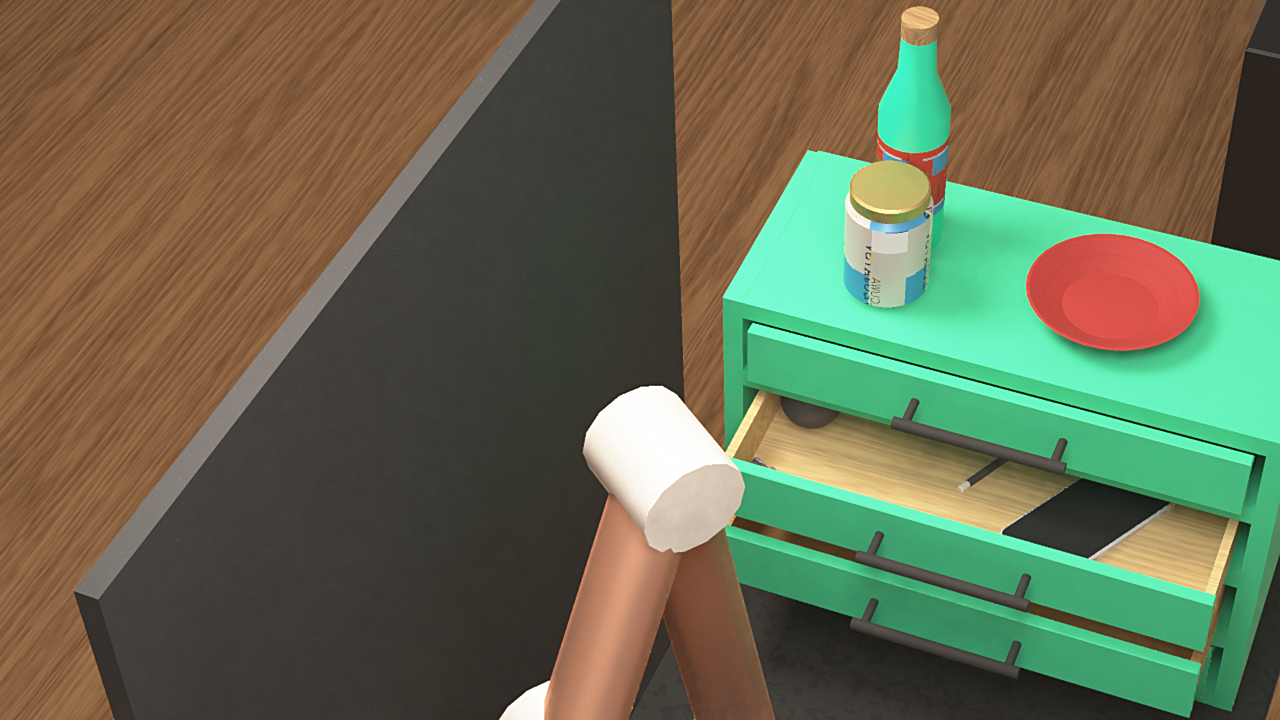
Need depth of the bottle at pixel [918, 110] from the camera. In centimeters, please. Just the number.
193
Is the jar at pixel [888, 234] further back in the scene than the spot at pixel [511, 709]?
Yes.
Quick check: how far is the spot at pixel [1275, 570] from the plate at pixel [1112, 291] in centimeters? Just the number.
40
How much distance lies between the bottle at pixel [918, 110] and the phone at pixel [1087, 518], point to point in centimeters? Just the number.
38
